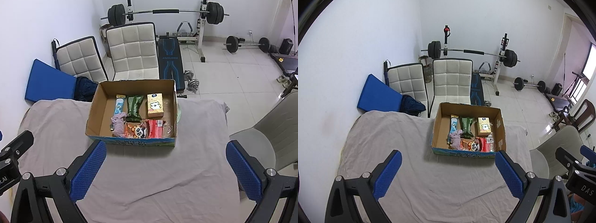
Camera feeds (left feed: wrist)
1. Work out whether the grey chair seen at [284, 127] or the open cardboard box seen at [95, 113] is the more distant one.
the grey chair
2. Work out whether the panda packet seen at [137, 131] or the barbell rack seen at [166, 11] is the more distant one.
the barbell rack
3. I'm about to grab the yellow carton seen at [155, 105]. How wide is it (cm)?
6 centimetres
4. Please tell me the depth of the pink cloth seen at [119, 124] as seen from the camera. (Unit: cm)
51 centimetres
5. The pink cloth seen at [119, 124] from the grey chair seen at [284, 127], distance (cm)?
88 centimetres
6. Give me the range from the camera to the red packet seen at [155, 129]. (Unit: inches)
20 inches
